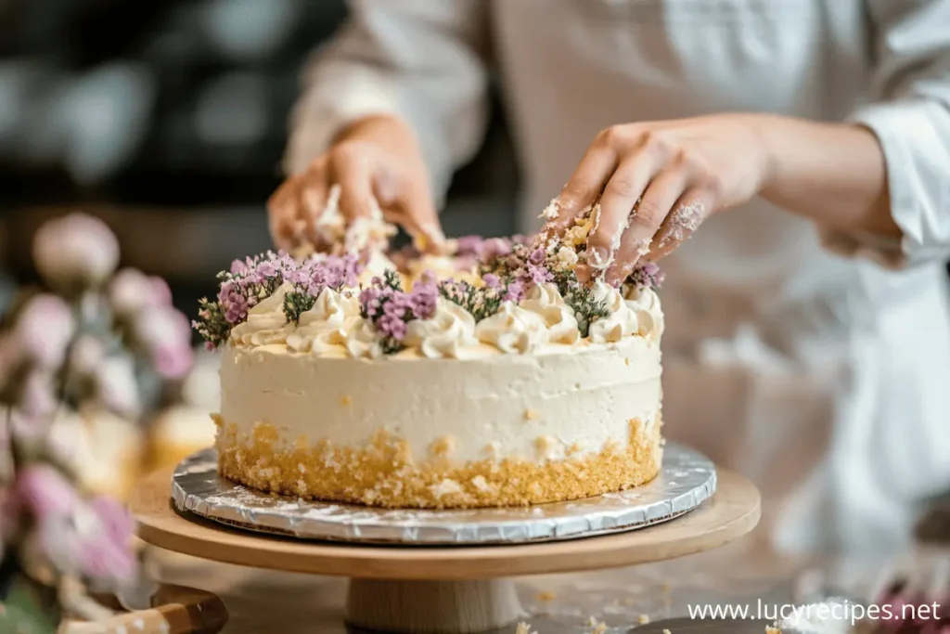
Q1. Is the cake bigger than the foil-wrapped cake board near (448, 523), or the other way around?
A1. The foil-wrapped cake board.

Q2. Could you work out the distance between the foil-wrapped cake board near (448, 523) and the cake near (439, 374)?
A2. 0.079 m.

Q3. What's the camera depth reading for the foil-wrapped cake board near (448, 523)?
A3. 0.827 m.

Q4. What is the depth value of the cake?
A4. 0.869 m.

